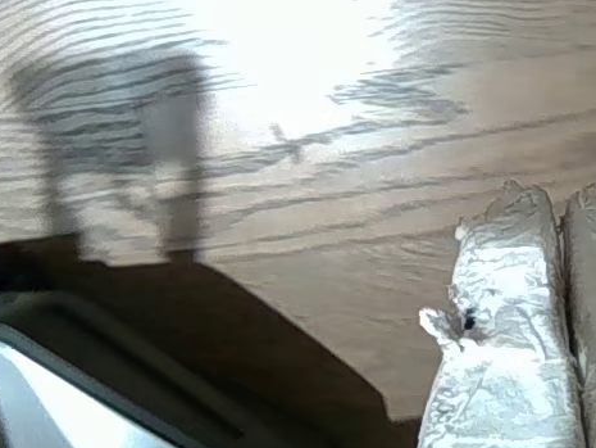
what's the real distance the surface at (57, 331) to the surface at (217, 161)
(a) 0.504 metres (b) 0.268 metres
b
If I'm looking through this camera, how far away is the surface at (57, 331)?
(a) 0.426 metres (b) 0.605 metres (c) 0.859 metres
a
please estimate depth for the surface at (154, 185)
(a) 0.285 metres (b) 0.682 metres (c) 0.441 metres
b
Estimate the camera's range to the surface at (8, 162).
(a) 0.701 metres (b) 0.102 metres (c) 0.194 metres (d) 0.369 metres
a
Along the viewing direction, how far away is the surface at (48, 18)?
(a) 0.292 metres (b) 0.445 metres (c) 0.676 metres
c
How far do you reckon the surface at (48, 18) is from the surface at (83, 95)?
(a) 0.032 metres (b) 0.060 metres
b
